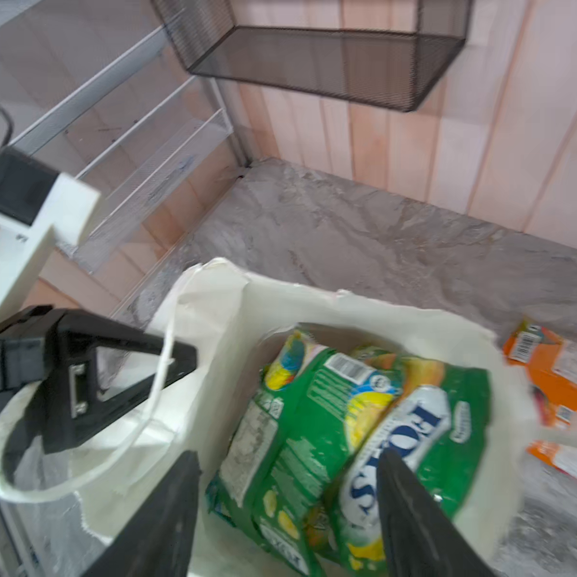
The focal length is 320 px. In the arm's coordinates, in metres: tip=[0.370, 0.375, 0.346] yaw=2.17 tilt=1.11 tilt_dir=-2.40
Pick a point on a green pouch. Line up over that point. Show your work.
Green pouch: at (346, 449)
Spot straight below the gripper: (346, 501)
Gap right in the image ~ 0.003 m
Gap up in the image ~ 0.026 m
Image right, in the arm's axes = (cos(yaw), sin(yaw)) = (cos(2.17), sin(2.17)) = (-0.564, 0.826)
Image up, in the arm's axes = (-sin(yaw), cos(yaw)) = (-0.826, -0.564)
Move = gap right * image right + gap up * image up = 0.003 * (-0.564, 0.826) + 0.026 * (-0.826, -0.564) = (-0.023, -0.012) m
Target = tip + move = (0.370, 0.375) + (-0.023, -0.012) = (0.347, 0.363) m
Distance to move = sqrt((-0.023)**2 + (-0.012)**2) = 0.026 m
Lined up before the move (within 0.02 m)? 0.026 >= 0.02, so no
